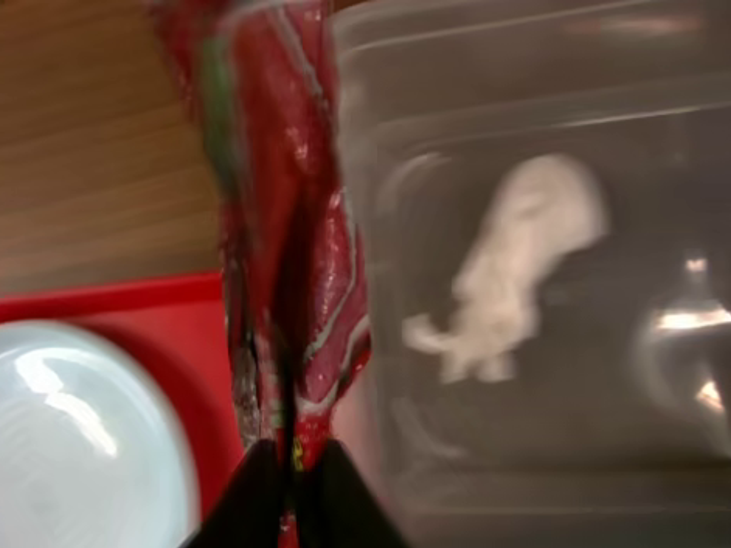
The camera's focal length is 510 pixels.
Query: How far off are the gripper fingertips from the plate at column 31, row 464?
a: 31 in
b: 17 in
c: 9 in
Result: c: 9 in
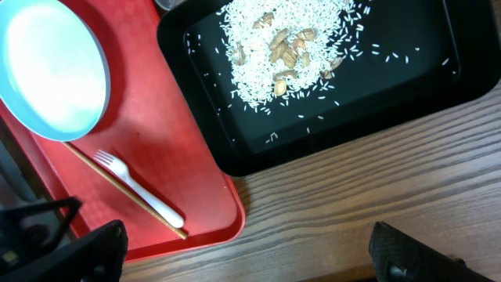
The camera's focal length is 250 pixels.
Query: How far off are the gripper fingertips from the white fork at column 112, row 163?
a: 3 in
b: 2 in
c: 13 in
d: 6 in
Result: c: 13 in
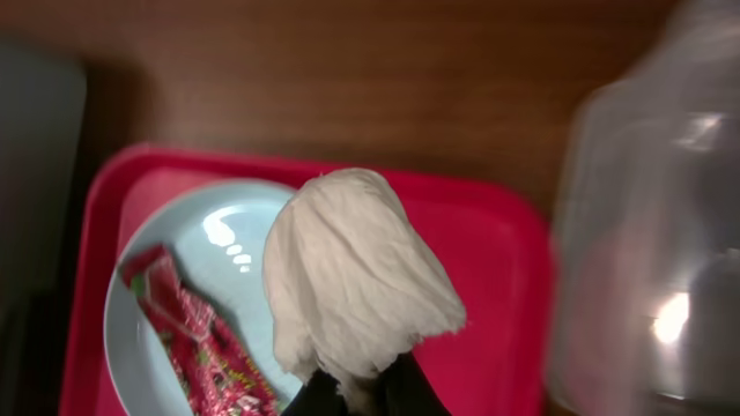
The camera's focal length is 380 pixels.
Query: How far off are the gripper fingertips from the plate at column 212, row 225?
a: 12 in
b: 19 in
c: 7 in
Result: c: 7 in
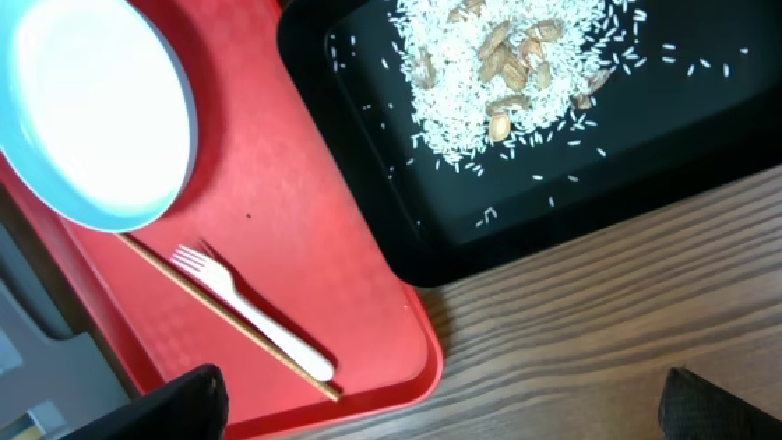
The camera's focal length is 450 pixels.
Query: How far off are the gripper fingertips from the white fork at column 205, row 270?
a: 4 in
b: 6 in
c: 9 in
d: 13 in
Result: d: 13 in
